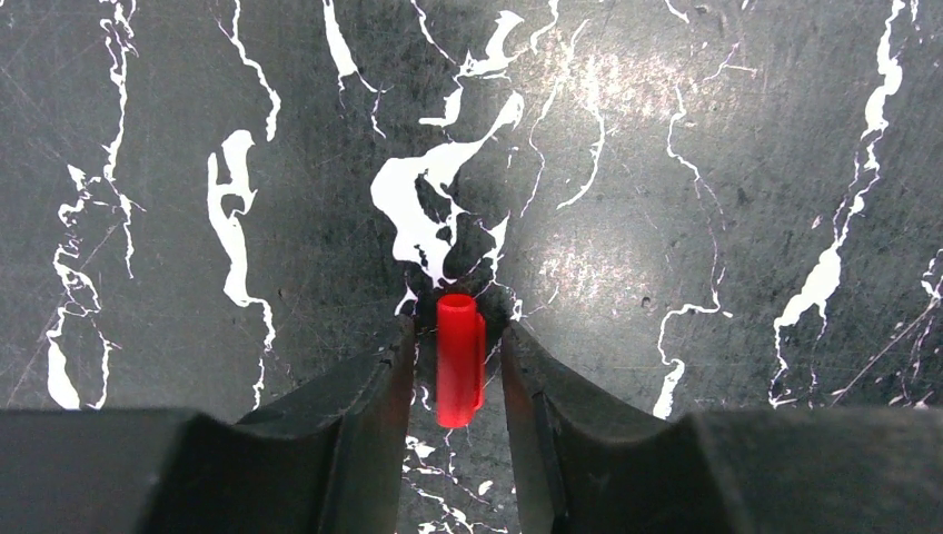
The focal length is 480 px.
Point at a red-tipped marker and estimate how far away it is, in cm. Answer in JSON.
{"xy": [459, 377], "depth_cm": 14.4}
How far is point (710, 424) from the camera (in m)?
0.033
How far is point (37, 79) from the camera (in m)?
0.122
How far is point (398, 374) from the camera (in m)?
0.119
